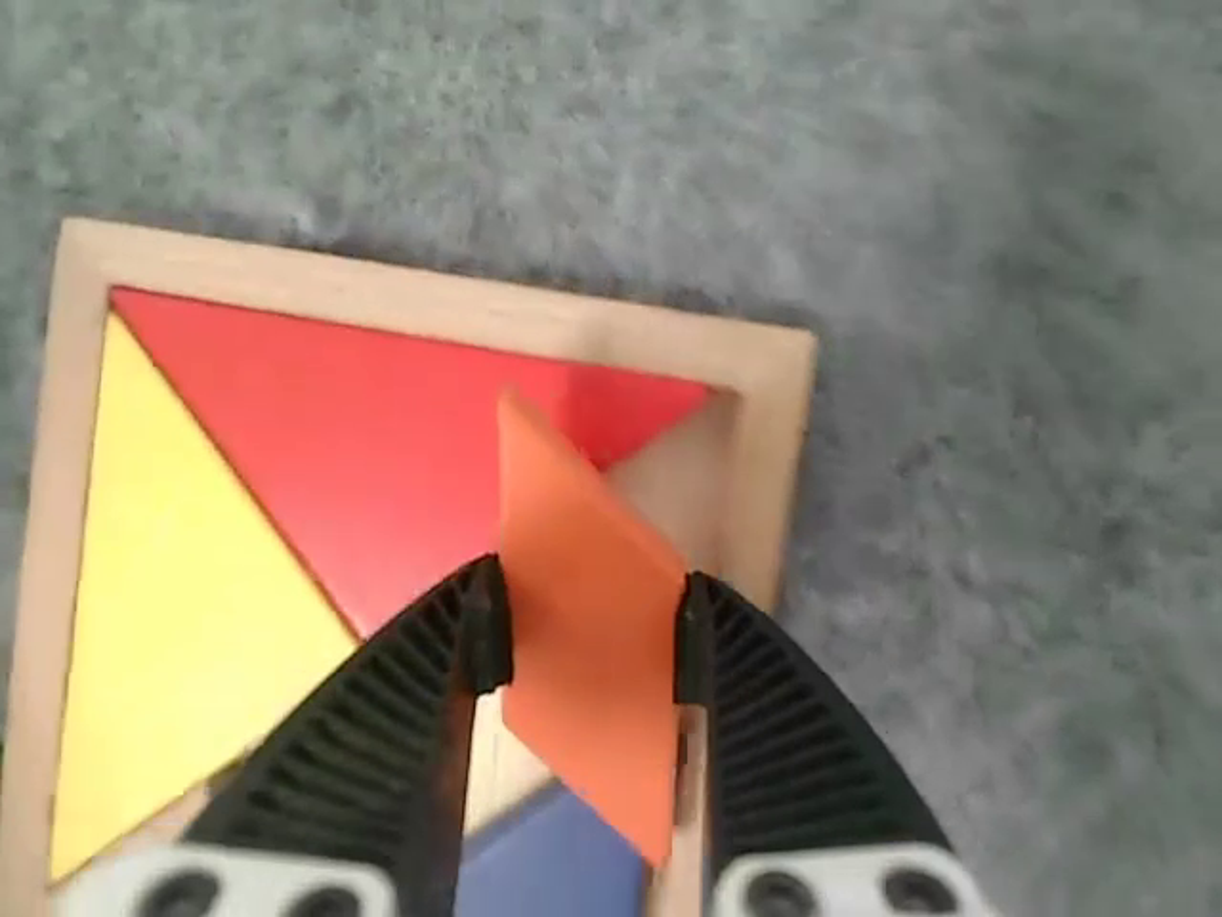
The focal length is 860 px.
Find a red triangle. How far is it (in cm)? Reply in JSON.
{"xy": [358, 430], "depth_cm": 13.6}
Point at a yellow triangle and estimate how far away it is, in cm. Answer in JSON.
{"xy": [205, 635], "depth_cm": 13.9}
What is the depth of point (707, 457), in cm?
13.7
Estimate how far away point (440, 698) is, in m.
0.098
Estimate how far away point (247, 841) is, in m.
0.076
